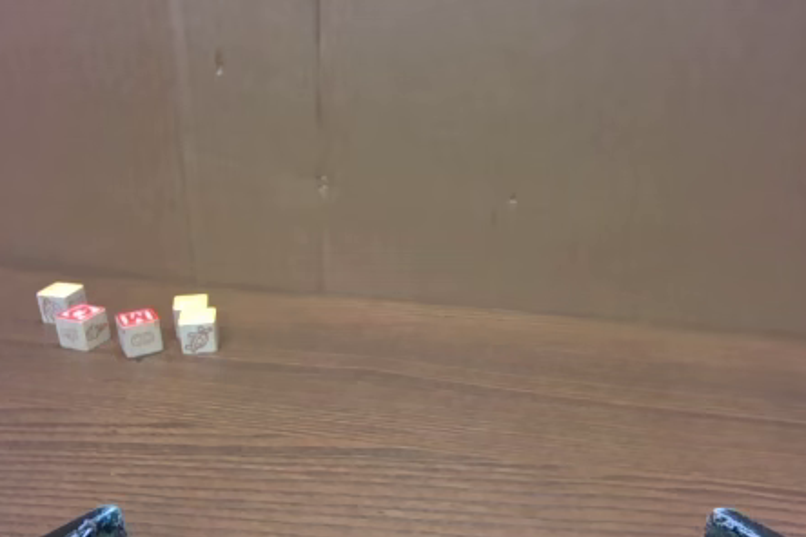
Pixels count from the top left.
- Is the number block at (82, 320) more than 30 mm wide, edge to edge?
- Yep
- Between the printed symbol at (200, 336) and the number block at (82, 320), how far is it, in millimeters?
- 101 mm
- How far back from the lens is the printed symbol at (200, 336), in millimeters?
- 511 mm
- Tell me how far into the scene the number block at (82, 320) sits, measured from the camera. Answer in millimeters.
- 503 mm
